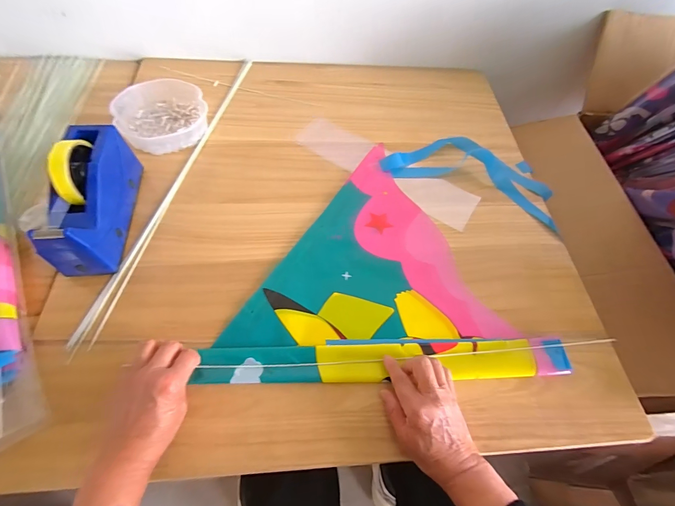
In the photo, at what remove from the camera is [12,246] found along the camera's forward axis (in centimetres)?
46.1

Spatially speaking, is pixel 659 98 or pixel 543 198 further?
pixel 659 98

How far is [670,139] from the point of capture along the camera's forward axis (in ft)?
2.204

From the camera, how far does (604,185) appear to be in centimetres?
64.7

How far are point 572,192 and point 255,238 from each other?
0.652m

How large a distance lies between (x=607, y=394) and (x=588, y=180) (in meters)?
0.440

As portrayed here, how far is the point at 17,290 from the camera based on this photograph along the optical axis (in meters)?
0.438

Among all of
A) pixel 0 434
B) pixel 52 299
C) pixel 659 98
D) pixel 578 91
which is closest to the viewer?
pixel 0 434

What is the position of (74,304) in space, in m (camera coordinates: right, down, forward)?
(-0.376, 0.074, 0.477)

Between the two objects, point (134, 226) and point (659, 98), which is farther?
point (659, 98)

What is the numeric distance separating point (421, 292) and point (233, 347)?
0.895 ft

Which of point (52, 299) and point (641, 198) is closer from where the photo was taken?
point (52, 299)

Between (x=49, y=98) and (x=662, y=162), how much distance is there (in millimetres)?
1272

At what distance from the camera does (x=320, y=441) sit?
384 mm

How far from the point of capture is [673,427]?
928mm

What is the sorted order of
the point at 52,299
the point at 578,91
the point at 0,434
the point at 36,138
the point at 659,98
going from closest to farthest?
the point at 0,434 → the point at 52,299 → the point at 36,138 → the point at 659,98 → the point at 578,91

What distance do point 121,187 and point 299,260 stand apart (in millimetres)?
281

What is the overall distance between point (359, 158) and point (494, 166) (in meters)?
0.250

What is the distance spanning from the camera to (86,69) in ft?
2.302

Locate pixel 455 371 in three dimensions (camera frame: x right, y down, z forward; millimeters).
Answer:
(152, 152, 428)

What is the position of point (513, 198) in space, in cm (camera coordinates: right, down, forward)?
(31.9, -9.9, 59.4)

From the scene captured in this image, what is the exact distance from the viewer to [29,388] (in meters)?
0.375

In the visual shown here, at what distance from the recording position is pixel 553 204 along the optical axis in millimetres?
714
